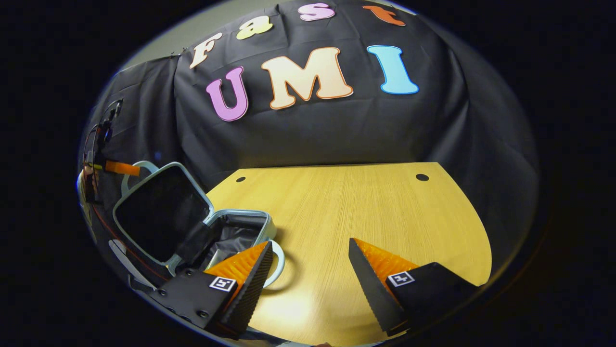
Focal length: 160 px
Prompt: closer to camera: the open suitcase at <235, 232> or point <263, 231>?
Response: Point <263, 231> is closest.

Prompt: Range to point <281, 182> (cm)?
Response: Roughly 65.9 cm from the viewpoint.

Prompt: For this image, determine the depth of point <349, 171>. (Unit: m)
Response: Close to 0.648 m.

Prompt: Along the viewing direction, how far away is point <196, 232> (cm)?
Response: 35.5 cm, roughly.

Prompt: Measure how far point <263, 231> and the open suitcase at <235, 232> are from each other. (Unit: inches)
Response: ~7.0 in

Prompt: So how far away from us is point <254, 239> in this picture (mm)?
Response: Point <254, 239> sits about 385 mm away.

